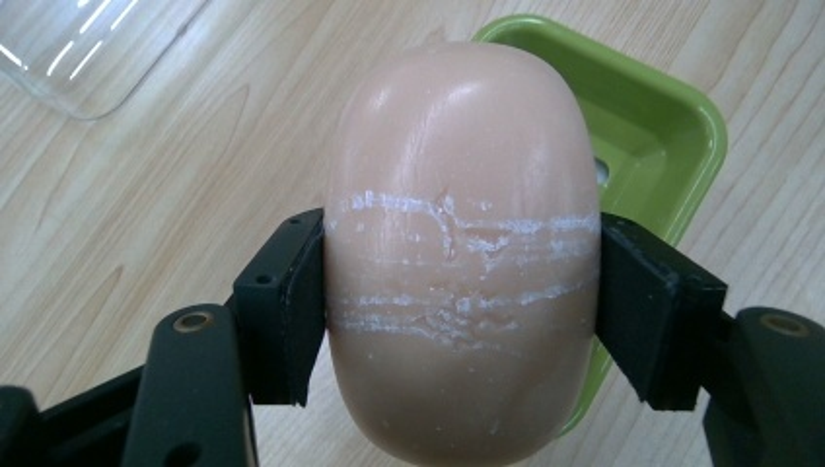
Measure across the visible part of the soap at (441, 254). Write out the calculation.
Real span ~ 5.2 cm
Edges: (325, 254), (598, 254)
Span in pixels = 598 - 325 = 273 px
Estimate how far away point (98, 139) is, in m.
0.20
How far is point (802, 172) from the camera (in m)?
0.16
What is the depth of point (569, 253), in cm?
7.5
